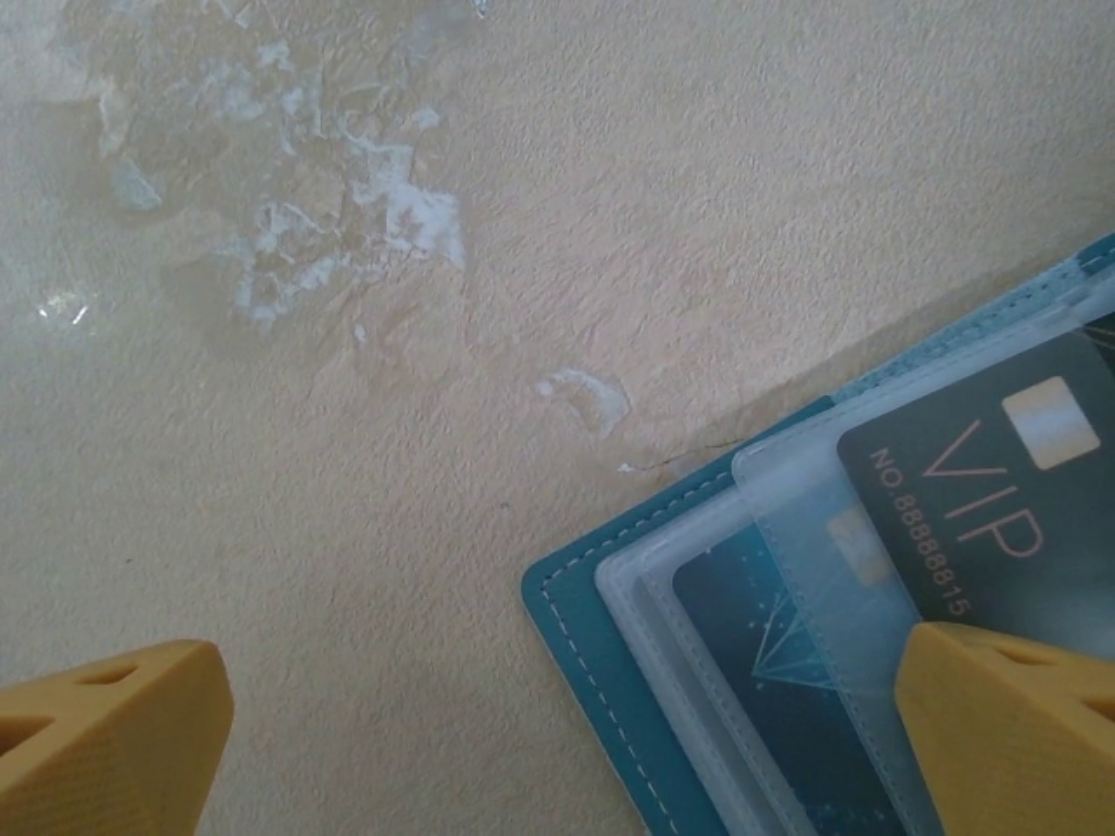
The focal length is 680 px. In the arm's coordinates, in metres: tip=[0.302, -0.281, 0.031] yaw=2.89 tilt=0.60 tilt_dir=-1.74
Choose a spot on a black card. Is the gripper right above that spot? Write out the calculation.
Black card: at (985, 479)
Where the gripper would land: (560, 645)
Offset right in the picture ≈ 0.060 m
Offset up in the picture ≈ 0.025 m
Picture right, in the arm's axes = (cos(yaw), sin(yaw)) = (cos(2.89), sin(2.89)) = (-0.969, 0.249)
Picture up, in the arm's axes = (-sin(yaw), cos(yaw)) = (-0.249, -0.969)
Move = offset right × picture right + offset up × picture up = 0.060 × (-0.969, 0.249) + 0.025 × (-0.249, -0.969) = (-0.064, -0.009) m
Target = tip + move = (0.302, -0.281) + (-0.064, -0.009) = (0.238, -0.290) m
Length of the move = √((-0.064)² + (-0.009)²) = 0.065 m
Lined up (within 0.02 m)? 0.065 ≥ 0.02, so no
